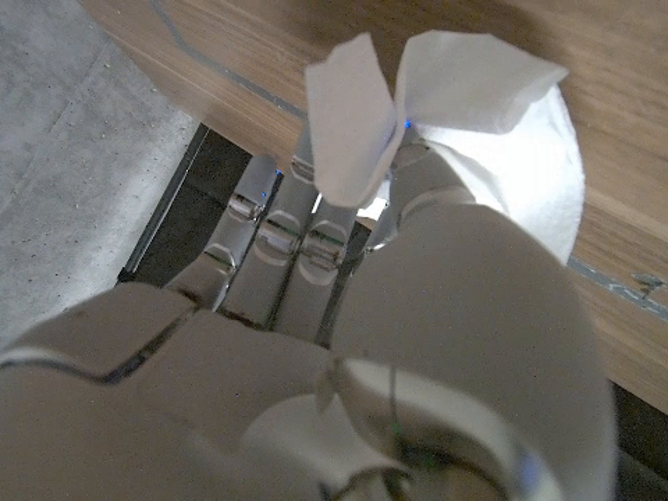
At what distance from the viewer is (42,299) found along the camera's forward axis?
1.777 feet

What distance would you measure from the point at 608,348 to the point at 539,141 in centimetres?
34.4

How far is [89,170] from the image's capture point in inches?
19.92

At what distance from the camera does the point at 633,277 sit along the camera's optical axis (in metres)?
0.21

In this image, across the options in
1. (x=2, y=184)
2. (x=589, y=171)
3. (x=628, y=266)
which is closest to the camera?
(x=589, y=171)

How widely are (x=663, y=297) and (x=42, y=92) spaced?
2.209 feet

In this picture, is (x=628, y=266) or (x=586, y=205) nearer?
(x=586, y=205)

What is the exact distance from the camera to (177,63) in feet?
1.19

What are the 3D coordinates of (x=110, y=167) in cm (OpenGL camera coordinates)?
(-40.7, 13.9, -53.7)

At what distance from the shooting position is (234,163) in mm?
602

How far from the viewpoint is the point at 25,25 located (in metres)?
0.35

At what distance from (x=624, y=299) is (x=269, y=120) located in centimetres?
35.1

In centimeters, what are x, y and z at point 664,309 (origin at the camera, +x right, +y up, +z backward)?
(22.0, -3.7, -22.4)

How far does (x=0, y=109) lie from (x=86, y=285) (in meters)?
0.35

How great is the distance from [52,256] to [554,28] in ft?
2.33

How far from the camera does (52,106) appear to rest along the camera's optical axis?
415mm

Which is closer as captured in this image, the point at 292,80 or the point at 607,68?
the point at 607,68

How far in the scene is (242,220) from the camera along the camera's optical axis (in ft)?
0.42

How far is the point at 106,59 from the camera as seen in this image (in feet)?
1.47

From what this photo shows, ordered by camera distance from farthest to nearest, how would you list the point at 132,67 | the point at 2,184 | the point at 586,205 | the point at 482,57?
the point at 132,67 > the point at 2,184 > the point at 586,205 > the point at 482,57

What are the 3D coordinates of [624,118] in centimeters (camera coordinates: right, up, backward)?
(10.8, 4.5, -12.6)

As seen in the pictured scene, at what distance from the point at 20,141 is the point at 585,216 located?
627mm

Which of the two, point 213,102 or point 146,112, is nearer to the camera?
point 213,102
